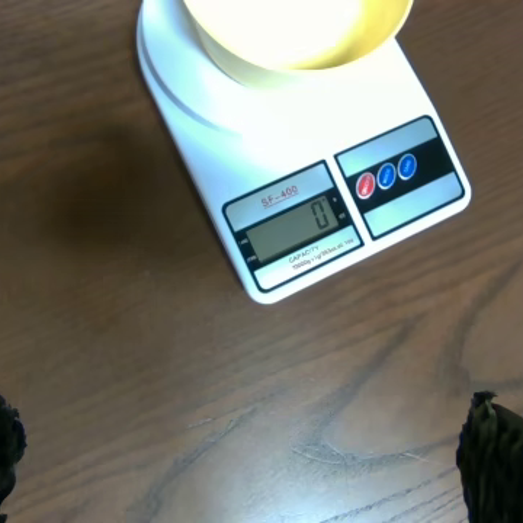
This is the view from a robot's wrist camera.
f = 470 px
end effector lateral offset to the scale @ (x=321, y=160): 4.4 centimetres right
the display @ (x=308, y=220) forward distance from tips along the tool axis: 18.4 centimetres
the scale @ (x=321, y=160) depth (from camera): 27.5 centimetres
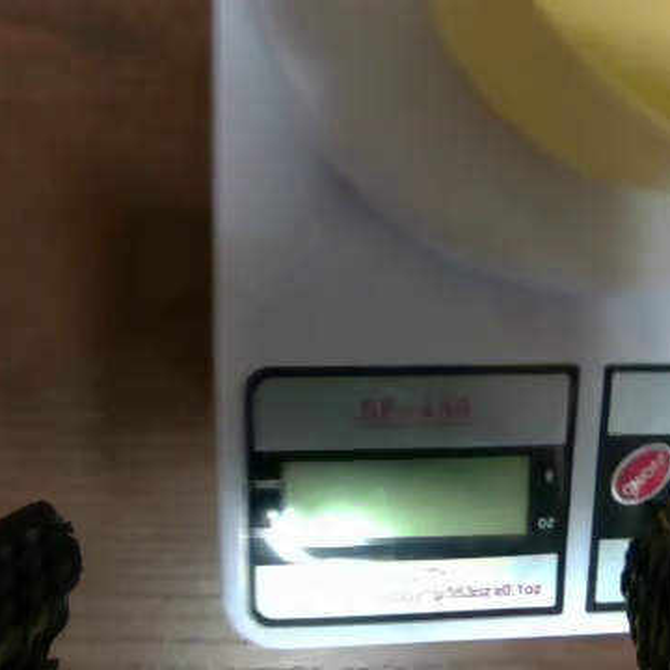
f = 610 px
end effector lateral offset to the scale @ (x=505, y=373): 3.1 centimetres right
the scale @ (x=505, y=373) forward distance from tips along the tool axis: 3.6 centimetres
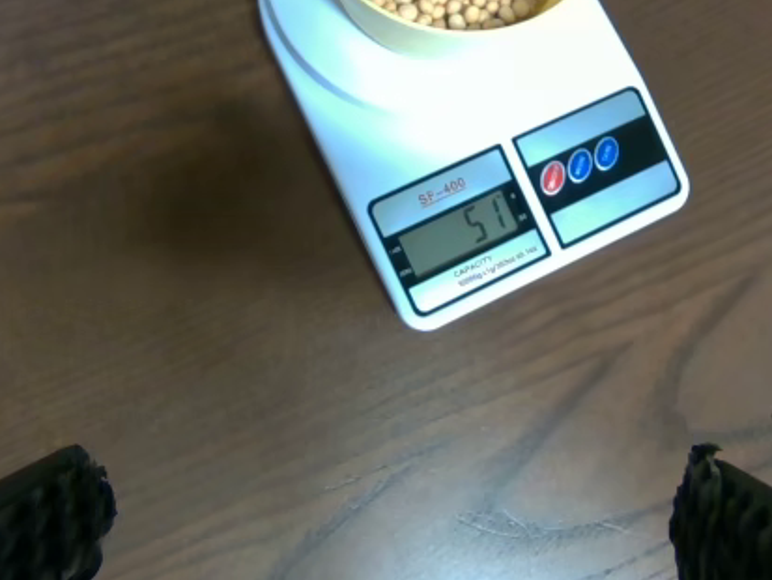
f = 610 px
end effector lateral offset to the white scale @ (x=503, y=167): 4.7 centimetres right
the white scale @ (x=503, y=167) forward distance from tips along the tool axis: 19.6 centimetres
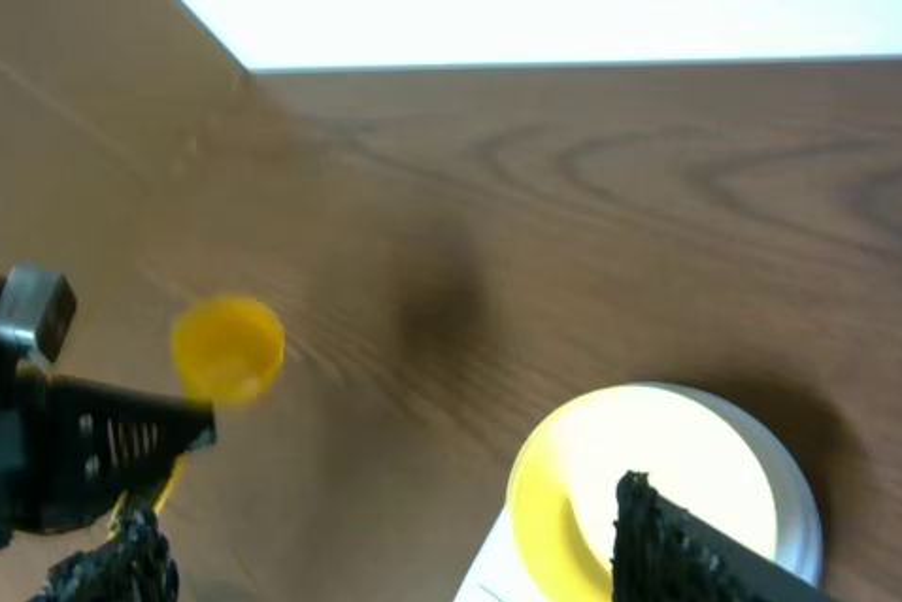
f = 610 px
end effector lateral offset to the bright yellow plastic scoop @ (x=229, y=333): 8.7 centimetres left
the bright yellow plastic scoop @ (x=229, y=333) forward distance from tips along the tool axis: 26.3 centimetres
